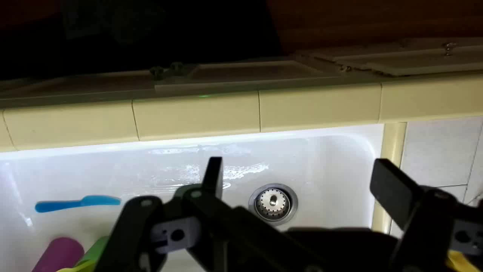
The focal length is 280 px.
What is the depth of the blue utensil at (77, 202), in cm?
57.3
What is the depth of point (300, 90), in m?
0.328
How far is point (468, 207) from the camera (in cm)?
11.4
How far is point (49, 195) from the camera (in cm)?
57.3
